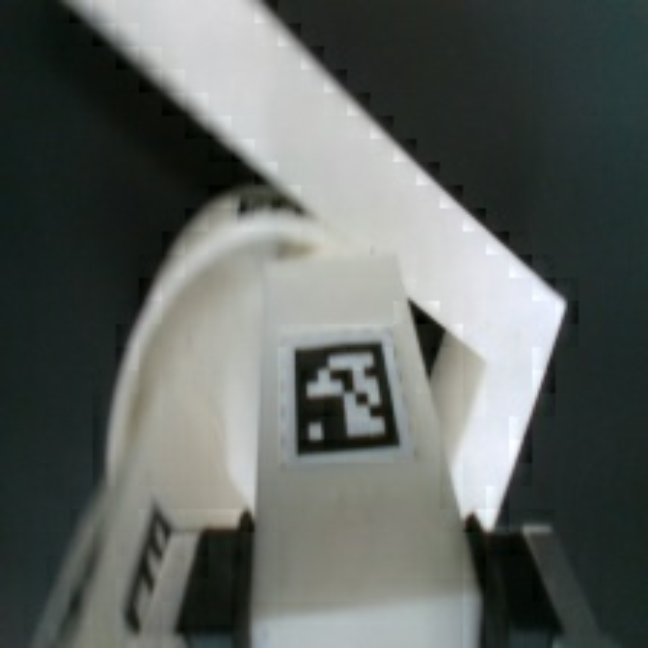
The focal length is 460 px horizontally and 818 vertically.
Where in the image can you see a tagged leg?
(354, 406)

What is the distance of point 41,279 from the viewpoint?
0.155 metres

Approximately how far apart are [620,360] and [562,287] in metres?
0.034

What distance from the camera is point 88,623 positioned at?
0.090m

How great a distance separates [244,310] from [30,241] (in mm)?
72

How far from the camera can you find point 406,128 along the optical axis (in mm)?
161

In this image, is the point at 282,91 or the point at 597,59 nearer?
the point at 282,91

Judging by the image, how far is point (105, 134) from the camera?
0.491 ft

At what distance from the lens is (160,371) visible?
14.5 cm

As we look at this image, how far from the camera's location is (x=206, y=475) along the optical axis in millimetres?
131

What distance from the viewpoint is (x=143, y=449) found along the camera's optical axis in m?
0.116

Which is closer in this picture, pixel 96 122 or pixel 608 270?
pixel 96 122

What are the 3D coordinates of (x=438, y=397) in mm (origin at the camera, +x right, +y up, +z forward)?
(41, -17, 170)

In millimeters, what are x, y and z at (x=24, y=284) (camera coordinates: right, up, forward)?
(-103, 6, 155)

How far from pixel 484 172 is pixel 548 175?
0.025 m

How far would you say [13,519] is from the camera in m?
0.169

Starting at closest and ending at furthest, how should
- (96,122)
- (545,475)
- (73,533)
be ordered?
1. (96,122)
2. (73,533)
3. (545,475)

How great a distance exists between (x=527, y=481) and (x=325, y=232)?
0.117 m
